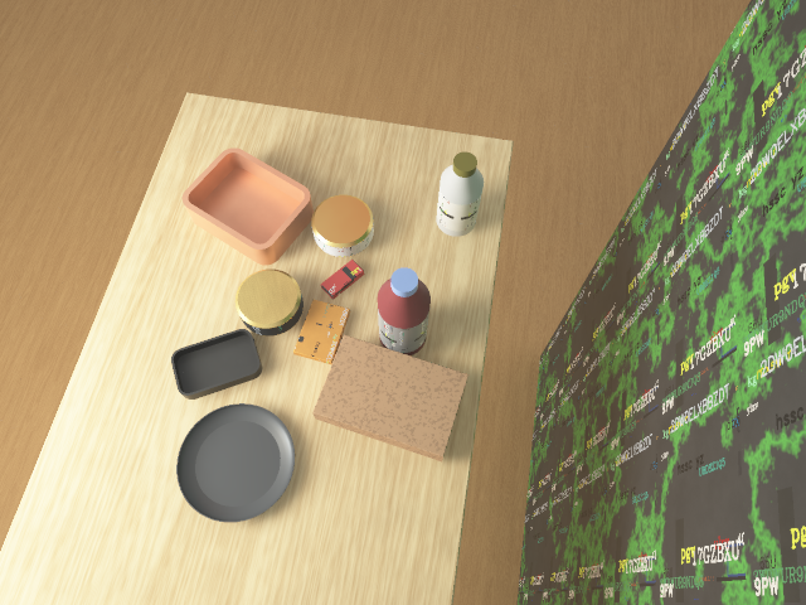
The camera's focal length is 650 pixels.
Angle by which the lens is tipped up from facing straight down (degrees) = 25 deg
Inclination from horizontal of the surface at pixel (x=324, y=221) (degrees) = 0 deg
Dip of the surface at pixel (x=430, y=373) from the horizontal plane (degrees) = 0 deg
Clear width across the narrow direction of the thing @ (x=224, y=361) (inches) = 2 in
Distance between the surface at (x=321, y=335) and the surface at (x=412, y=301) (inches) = 7 in
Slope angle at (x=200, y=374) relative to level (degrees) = 0 deg
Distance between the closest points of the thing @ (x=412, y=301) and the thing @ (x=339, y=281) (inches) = 3 in
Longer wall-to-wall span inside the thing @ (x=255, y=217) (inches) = 5 in
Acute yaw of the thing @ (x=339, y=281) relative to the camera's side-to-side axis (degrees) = 43 deg
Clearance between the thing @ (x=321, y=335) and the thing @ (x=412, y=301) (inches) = 2 in
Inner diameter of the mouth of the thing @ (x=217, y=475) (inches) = 5 in
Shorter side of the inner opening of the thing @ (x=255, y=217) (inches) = 4 in
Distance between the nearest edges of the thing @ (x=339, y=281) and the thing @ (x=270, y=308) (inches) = 1 in
